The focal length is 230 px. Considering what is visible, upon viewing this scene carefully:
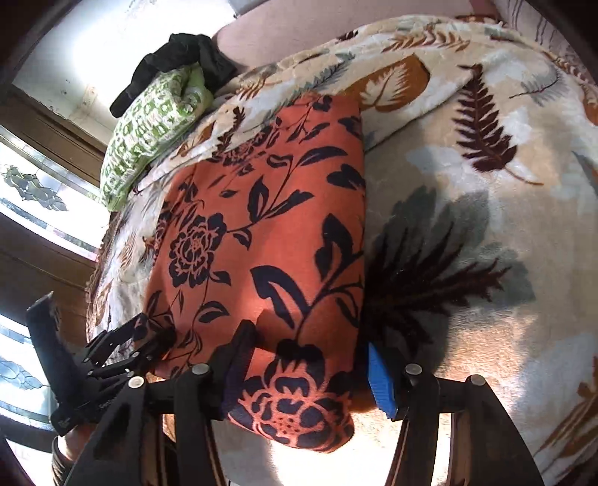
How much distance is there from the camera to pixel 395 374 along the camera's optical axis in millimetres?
73

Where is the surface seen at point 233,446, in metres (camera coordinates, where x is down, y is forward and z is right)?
(0.161, 0.144, -0.061)

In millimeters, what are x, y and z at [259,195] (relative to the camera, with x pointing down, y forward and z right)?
(-47, 154, -30)

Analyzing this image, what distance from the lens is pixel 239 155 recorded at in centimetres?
21.2

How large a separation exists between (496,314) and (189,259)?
226mm

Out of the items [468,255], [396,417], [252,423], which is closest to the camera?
[396,417]

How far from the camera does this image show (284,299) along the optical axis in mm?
107

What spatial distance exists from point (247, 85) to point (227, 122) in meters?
0.15

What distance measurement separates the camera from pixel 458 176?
13.7 centimetres

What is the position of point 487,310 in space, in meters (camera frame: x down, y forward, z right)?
(0.029, 0.102, 0.111)

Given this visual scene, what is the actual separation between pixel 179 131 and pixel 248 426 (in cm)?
60.2

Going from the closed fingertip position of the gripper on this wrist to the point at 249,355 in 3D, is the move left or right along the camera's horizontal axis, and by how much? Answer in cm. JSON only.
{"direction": "left", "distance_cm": 2.6}

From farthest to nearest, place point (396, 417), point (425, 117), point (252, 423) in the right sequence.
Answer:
point (425, 117)
point (252, 423)
point (396, 417)

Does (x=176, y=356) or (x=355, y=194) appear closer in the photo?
(x=355, y=194)

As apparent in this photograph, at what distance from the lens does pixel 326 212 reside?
0.11 metres

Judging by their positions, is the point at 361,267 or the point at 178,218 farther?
the point at 178,218

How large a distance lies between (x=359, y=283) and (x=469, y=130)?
184 mm

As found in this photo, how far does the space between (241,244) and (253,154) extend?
10.1 cm

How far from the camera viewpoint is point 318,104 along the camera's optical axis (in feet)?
0.54

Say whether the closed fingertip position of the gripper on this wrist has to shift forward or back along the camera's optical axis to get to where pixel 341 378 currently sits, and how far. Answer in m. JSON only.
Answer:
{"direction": "back", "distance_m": 0.039}

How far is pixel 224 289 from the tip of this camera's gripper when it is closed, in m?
0.06

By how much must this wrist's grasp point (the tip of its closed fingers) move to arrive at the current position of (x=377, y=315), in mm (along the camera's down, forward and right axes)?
(-3, 7, 46)

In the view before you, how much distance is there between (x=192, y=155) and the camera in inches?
14.98

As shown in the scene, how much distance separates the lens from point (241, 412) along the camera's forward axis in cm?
10.0

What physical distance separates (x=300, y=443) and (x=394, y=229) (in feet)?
0.47

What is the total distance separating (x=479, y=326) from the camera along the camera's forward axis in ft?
0.33

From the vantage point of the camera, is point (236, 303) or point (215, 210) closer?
point (236, 303)
